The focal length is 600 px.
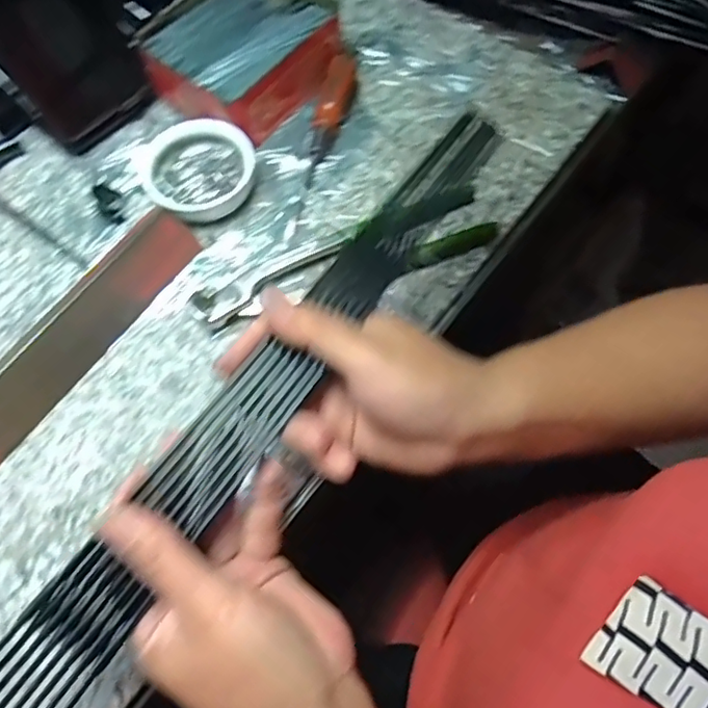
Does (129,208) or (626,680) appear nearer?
(626,680)

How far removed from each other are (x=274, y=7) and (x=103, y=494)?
1.235ft

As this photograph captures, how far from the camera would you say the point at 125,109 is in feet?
1.479

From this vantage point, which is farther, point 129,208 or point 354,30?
point 354,30

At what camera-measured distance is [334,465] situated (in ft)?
0.891

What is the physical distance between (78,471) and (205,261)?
0.153 m

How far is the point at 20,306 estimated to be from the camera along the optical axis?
1.296ft

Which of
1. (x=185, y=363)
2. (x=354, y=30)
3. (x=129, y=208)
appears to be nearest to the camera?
(x=185, y=363)

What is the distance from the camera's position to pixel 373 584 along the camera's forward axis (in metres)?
0.563

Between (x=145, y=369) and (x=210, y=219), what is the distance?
0.366 ft

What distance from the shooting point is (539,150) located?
0.436 m

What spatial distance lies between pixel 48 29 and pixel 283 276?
0.738 meters

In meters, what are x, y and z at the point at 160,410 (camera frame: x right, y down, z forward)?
(-0.117, 0.034, 0.363)

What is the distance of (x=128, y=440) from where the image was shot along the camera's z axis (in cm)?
35.6

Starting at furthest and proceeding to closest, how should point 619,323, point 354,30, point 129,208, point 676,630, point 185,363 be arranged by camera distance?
point 354,30 > point 129,208 > point 185,363 > point 619,323 > point 676,630

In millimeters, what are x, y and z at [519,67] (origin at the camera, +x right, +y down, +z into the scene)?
(129, -224, 473)

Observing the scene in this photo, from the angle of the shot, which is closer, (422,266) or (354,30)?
(422,266)

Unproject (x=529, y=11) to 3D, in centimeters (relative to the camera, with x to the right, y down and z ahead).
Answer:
(14.4, -28.1, 49.8)

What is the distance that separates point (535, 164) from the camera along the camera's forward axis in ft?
1.411

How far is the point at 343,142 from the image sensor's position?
0.443 meters

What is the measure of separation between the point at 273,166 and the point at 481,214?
0.152 metres

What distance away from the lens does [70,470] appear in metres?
0.351

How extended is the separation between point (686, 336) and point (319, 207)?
241 mm
